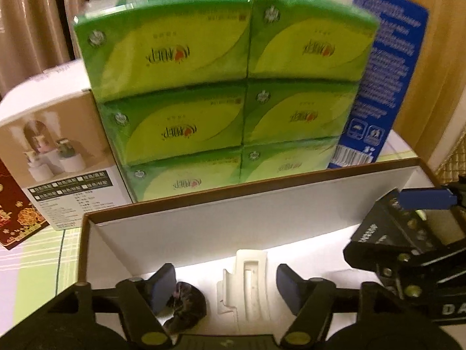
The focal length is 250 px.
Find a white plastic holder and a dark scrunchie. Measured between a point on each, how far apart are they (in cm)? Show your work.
White plastic holder: pixel (248, 289), depth ≈ 23.1 cm
Dark scrunchie: pixel (187, 304), depth ≈ 20.4 cm
Offset across the image ≈ 5.6 cm
Depth offset = 23.1 − 20.4 = 2.7 cm
Total distance = √(offset across the image² + depth offset²) = √(5.6² + 2.7²) = 6.2 cm
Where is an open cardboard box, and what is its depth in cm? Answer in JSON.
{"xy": [198, 213], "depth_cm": 18.7}
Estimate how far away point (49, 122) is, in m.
0.161
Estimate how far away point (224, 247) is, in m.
0.237
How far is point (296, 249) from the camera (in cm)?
26.6
